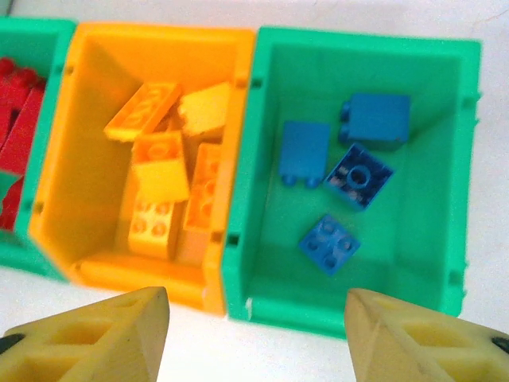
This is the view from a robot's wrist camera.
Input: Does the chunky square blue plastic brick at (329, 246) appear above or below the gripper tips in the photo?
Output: Above.
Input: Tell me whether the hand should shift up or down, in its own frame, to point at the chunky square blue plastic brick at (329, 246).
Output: Down.
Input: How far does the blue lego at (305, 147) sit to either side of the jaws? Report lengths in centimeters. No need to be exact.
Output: Right by 3 centimeters.
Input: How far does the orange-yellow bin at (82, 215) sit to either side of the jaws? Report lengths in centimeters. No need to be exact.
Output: Left by 12 centimeters.
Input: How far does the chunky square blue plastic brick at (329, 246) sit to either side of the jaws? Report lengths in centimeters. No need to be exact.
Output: Right by 5 centimeters.
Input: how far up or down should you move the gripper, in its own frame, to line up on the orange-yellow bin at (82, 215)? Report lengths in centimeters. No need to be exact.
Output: Down by 4 centimeters.
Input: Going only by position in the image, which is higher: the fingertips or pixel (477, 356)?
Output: The fingertips.
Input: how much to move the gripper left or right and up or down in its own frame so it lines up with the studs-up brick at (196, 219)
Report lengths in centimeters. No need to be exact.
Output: Left by 4 centimeters, then down by 5 centimeters.
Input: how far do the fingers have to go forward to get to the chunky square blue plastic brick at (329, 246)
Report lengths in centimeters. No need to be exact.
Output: 11 centimeters.
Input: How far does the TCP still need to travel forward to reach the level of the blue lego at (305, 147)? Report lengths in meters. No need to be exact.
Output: 0.14 meters.
